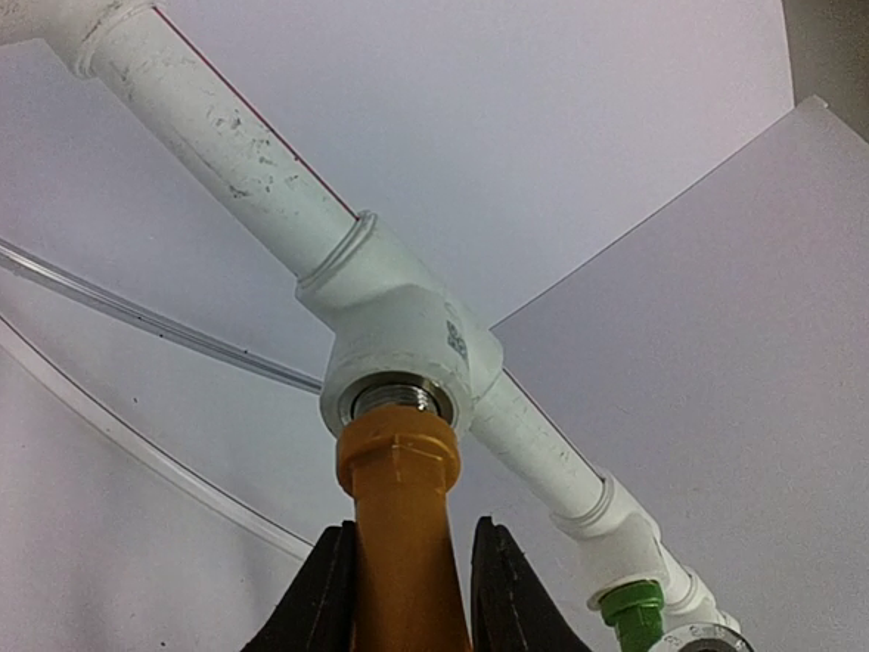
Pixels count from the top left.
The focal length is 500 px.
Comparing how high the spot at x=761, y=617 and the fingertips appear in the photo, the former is lower.
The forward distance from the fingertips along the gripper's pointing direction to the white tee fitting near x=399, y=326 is 1.7 inches.
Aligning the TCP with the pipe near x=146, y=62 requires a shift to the left.
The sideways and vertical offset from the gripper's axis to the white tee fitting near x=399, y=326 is 0.2 inches left and 1.0 inches up.
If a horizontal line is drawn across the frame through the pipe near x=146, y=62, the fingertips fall below it.
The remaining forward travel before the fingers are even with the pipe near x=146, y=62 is 2.2 inches.
